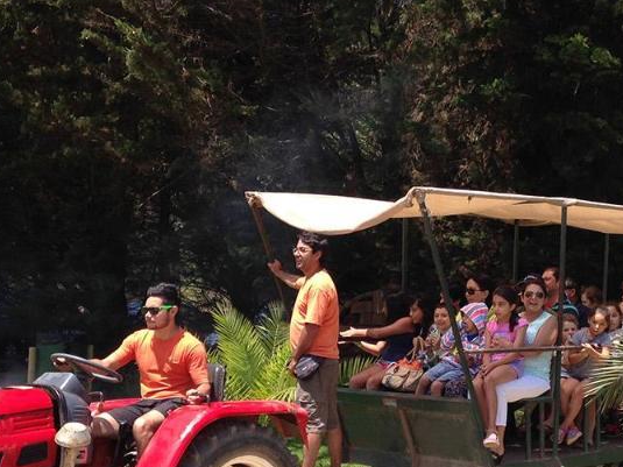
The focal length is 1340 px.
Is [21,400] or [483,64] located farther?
[483,64]

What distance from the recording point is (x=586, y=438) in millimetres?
9633

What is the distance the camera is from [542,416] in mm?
9384

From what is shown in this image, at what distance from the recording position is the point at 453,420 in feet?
29.2

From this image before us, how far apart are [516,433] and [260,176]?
730 centimetres

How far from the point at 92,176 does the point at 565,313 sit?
9487 millimetres

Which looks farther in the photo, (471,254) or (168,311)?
(471,254)

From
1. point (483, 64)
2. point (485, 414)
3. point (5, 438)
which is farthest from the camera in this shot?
point (483, 64)

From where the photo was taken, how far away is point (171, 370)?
810cm

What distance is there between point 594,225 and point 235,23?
672cm

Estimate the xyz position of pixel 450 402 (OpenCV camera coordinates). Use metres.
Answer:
(0.92, 1.12, 8.85)

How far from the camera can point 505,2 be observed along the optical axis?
14.5m

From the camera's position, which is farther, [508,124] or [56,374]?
[508,124]

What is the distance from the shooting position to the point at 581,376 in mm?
9680

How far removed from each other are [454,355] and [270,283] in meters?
7.85

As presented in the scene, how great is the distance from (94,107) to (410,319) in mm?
7721

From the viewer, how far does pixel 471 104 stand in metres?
14.7

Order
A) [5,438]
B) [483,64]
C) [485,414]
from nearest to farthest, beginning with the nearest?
[5,438] < [485,414] < [483,64]

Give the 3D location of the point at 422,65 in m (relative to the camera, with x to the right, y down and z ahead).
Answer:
(1.24, -1.88, 15.03)

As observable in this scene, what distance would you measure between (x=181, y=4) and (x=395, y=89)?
2695 mm

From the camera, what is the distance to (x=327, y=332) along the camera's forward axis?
9.00 meters

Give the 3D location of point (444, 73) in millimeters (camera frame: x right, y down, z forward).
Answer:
(1491, -1790, 15047)

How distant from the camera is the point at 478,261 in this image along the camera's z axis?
15.7 m
